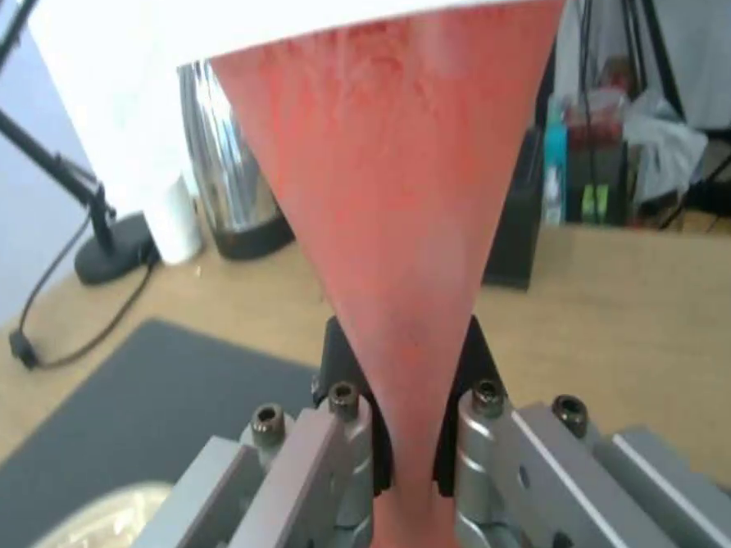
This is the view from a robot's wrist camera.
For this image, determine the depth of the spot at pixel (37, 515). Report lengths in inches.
13.7 in
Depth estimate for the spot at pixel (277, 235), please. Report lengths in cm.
57.6 cm
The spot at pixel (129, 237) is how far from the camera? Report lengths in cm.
65.8 cm
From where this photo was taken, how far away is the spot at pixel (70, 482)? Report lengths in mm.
367 mm
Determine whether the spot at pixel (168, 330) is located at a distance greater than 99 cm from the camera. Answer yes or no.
no
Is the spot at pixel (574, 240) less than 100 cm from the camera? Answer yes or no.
yes
